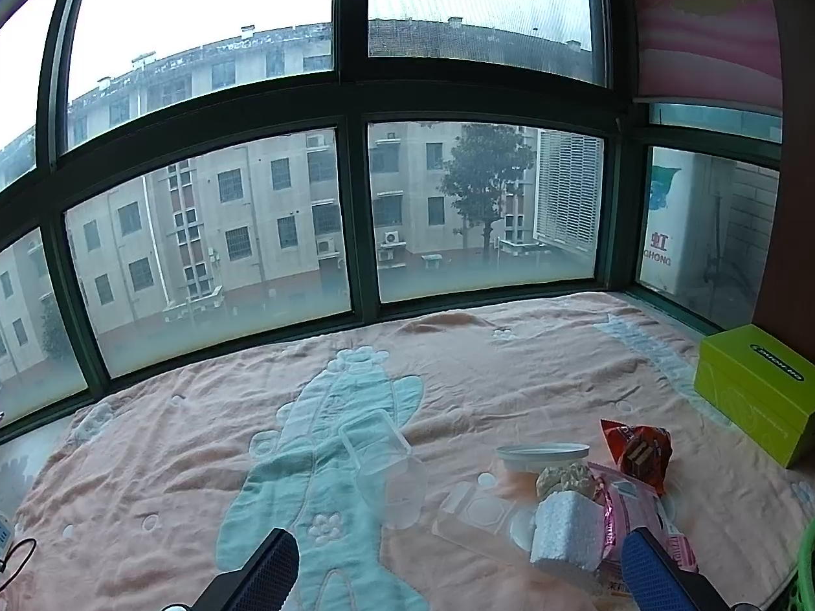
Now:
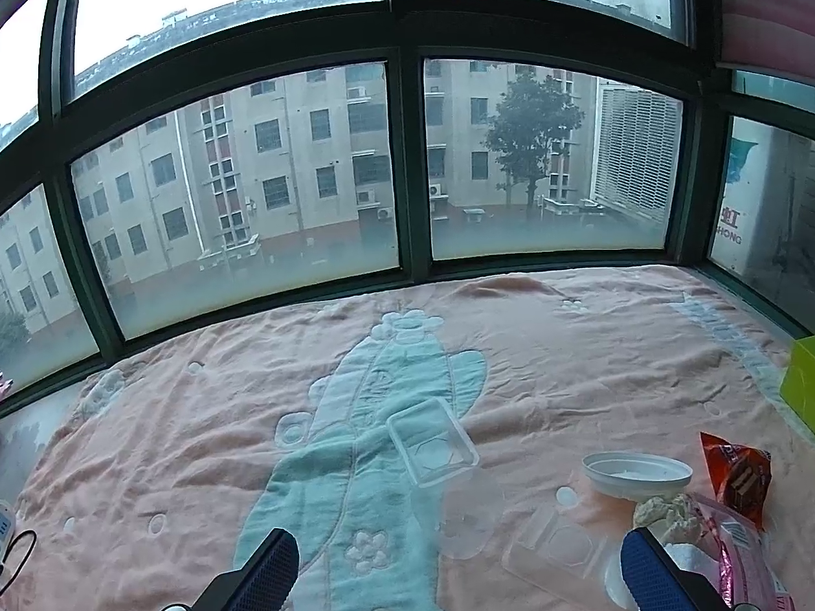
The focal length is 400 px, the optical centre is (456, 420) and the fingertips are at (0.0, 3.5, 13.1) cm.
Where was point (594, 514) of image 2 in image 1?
[510, 491]
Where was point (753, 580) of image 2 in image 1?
[637, 519]
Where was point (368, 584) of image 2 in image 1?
[326, 552]
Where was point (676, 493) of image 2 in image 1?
[571, 462]
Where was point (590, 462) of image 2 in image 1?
[502, 449]
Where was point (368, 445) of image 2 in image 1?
[325, 451]
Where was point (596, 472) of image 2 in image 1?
[504, 453]
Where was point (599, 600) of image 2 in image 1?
[514, 554]
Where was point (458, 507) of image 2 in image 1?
[397, 492]
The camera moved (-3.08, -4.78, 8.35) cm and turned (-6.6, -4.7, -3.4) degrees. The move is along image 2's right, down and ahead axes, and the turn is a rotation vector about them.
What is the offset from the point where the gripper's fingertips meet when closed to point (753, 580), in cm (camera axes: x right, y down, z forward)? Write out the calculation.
Same point in image 1: (637, 519)
Lens distortion: too large to triangulate
Depth by eye ≈ 18.2 cm
Right of the camera ≈ 18.5 cm
Down from the camera ≈ 10.0 cm
From the fingertips = (right, down, depth) − fingertips = (18.5, 10.0, 18.2) − (0.0, 3.5, 13.1) = (18.5, 6.5, 5.1) cm
Would closing now pinch that exact spot? no
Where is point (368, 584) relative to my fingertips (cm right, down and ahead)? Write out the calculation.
Same point in image 1: (326, 552)
Lens distortion: small
With the camera's turn undone = (326, 552) rotated by (6.6, 4.7, 3.4) degrees = (359, 494)
Parallax in y = 494 − 584 = -90 px
Pixels from centre = 494 − 420 = 74 px
Depth = (focal length × move down − pixels from centre × move ahead) ÷ parallax = (400 × (-4.78) − 74 × 8.35) ÷ (-90) = (-1912 − 617.9) ÷ (-90) = -2529.9 ÷ (-90) = 28.1 cm
Right of the camera ≈ -6.7 cm
Down from the camera ≈ 12.4 cm
From the fingertips = (right, down, depth) − fingertips = (-6.7, 12.4, 28.1) − (0.0, 3.5, 13.1) = (-6.7, 8.9, 15.0) cm
Would closing now pinch that exact spot? no
